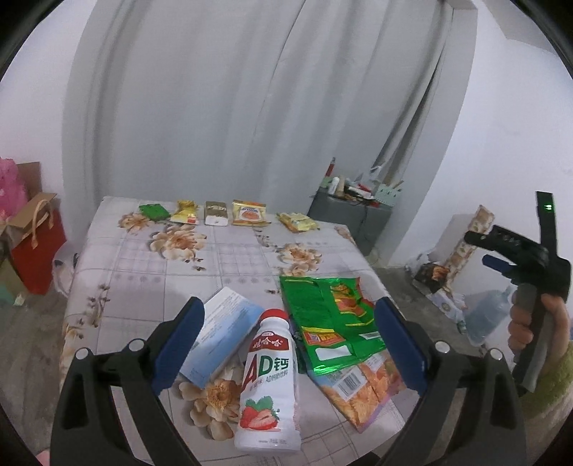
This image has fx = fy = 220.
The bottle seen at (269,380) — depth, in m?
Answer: About 0.191 metres
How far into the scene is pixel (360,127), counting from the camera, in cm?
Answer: About 122.4 centimetres
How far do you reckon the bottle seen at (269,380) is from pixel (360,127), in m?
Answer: About 1.437 metres
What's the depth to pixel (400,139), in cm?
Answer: About 134.6 centimetres
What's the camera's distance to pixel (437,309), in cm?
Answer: About 127.9 centimetres
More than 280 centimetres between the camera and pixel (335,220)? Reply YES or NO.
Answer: NO
